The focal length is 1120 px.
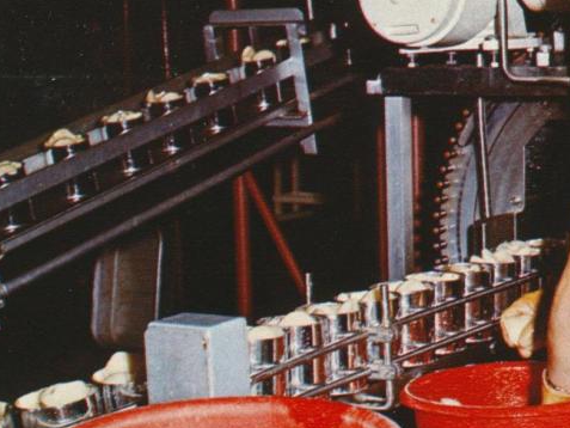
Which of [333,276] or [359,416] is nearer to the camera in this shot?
[359,416]

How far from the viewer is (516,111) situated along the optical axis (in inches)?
141

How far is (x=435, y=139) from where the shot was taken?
255 inches

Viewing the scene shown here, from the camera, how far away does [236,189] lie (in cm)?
522

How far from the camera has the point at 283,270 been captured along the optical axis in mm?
7626

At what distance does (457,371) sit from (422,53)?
1154 mm

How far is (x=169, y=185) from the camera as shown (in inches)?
145

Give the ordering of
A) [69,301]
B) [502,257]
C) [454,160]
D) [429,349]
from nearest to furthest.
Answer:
[429,349] → [502,257] → [454,160] → [69,301]

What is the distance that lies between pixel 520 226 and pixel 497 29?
1.31m

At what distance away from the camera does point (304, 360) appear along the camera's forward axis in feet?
7.35

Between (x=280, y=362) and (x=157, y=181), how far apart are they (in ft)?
5.11

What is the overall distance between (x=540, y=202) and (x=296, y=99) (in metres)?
0.92

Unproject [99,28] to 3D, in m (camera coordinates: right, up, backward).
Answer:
(-1.13, 1.14, -7.19)

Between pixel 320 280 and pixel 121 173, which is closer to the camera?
pixel 121 173

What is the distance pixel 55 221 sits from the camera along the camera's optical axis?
3138 mm

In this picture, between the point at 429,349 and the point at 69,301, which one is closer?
the point at 429,349

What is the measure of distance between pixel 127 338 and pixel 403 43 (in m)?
1.91

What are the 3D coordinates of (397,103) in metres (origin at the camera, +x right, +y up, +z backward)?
(0.29, 0.28, -2.89)

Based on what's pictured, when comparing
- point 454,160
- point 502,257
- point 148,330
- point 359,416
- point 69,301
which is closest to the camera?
point 359,416

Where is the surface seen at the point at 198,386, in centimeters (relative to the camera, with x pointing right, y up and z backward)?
(-13, -26, -169)

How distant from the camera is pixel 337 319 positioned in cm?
241

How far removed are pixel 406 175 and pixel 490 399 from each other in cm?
95

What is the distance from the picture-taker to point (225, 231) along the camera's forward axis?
7539 millimetres
